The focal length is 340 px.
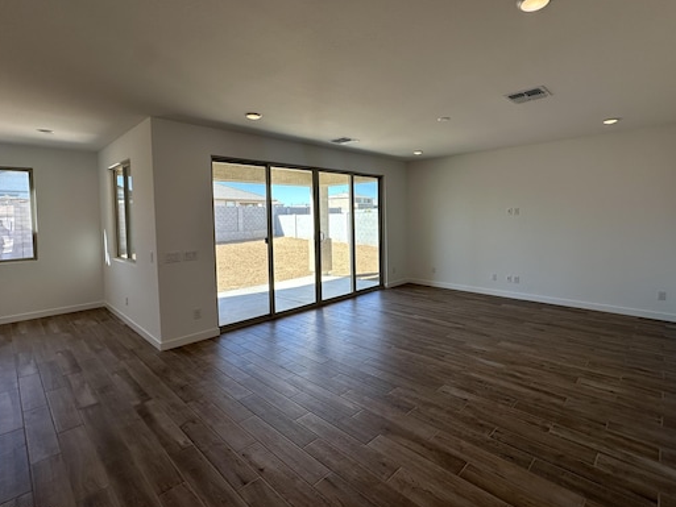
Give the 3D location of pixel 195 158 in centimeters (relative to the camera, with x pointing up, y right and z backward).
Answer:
(118, -170, -420)

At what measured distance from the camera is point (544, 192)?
16.5 ft

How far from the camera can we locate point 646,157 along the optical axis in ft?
13.2

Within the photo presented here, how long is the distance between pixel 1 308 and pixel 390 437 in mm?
6109

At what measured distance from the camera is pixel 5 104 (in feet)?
11.3

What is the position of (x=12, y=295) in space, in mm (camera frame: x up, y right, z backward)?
(-575, -4752, -5549)

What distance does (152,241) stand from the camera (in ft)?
13.4

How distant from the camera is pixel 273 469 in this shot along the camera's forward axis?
2138 millimetres

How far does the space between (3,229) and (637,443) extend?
7723 mm

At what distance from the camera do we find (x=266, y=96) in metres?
3.11

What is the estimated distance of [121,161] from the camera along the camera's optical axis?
4806mm

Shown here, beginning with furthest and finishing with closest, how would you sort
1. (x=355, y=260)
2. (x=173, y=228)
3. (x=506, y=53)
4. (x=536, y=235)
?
(x=355, y=260), (x=536, y=235), (x=173, y=228), (x=506, y=53)

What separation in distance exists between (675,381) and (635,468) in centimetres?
144

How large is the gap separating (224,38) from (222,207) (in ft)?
9.08

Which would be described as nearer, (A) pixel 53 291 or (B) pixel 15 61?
(B) pixel 15 61

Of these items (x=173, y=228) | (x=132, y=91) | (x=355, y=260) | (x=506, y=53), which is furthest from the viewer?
(x=355, y=260)

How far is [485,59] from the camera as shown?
2262mm

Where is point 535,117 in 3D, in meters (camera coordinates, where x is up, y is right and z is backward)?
(1.61, 2.35, -3.64)

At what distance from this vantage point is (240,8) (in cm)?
177

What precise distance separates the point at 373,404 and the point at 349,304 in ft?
10.0

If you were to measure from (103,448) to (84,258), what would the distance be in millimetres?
4625

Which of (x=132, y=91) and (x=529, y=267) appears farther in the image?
(x=529, y=267)

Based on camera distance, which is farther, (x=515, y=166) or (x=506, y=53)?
(x=515, y=166)
